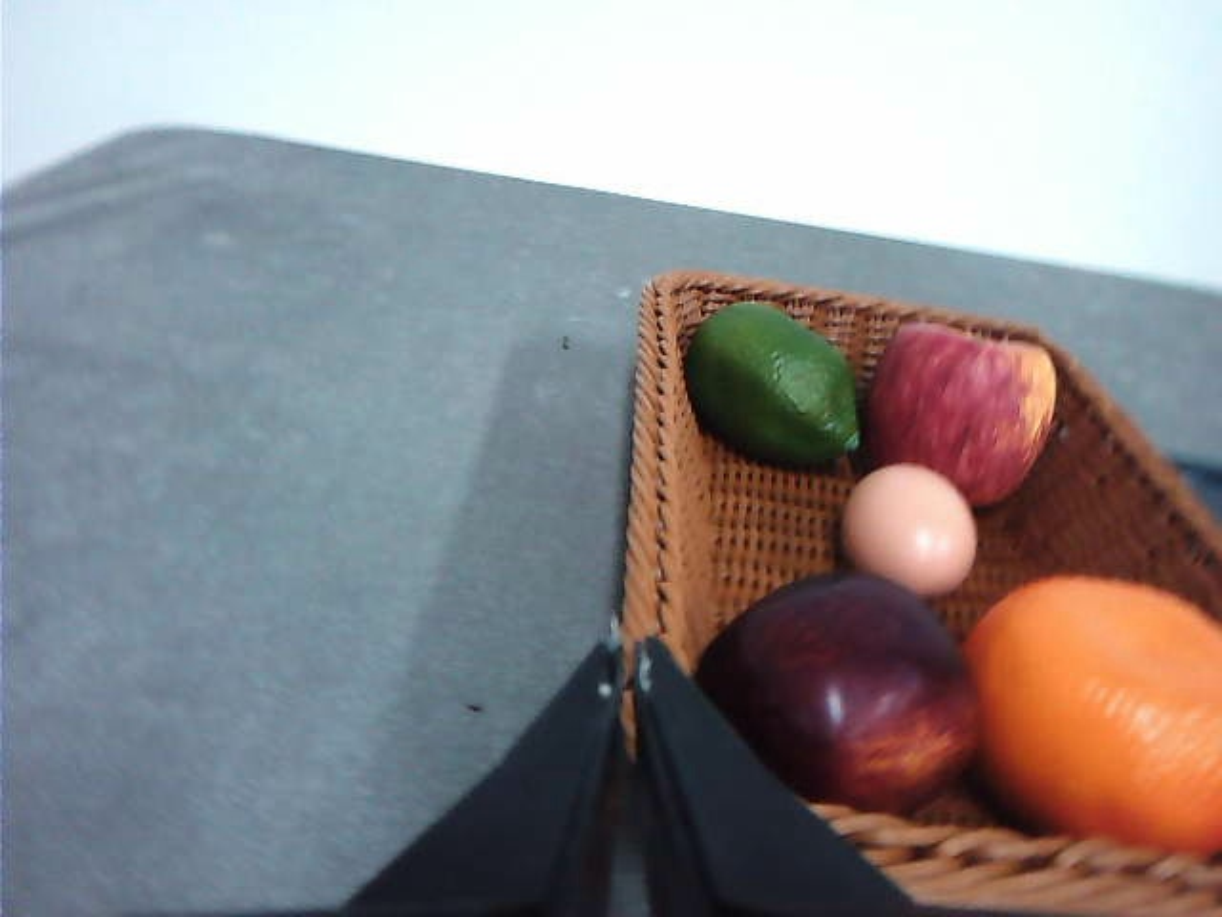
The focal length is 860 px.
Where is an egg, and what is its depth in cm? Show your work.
Location: (909, 526)
Opposite edges: (848, 500), (975, 552)
Size in pixels = √((975 - 848)² + (552 - 500)²) = 137 px
Real size ≈ 4.5 cm
Depth = focal length · real size / size in pixels = 860 · 4.5 / 137 = 28.2 cm
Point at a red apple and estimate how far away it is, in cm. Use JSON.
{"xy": [961, 402], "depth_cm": 33.0}
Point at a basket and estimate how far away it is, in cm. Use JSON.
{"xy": [728, 526], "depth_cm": 33.8}
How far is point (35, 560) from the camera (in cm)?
27.8
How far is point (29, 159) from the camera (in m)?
0.69
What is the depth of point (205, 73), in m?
0.66
